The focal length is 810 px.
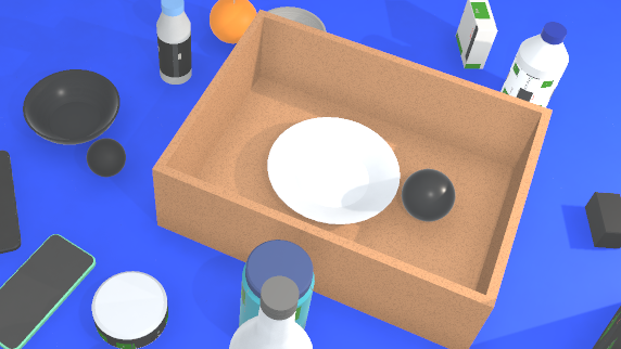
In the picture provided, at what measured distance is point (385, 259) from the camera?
0.872 metres

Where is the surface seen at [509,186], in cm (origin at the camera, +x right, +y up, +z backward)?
(25.9, -1.6, -107.3)

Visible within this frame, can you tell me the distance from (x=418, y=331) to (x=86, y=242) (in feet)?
1.356

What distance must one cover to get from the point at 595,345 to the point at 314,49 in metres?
0.502

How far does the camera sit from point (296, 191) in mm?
1047

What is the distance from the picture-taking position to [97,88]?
3.617ft

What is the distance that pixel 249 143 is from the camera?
3.589 ft

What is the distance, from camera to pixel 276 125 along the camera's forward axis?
111.8 cm

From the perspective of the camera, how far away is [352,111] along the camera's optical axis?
1146 millimetres

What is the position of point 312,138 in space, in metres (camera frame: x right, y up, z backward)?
(0.002, 0.049, -1.096)

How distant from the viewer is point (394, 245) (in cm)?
102.2

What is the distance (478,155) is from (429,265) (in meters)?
0.195

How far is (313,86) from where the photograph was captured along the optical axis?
114.2 cm

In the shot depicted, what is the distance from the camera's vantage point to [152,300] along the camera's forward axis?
2.978 feet

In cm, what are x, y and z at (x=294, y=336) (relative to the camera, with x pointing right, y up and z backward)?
(-1.4, -13.7, -68.7)
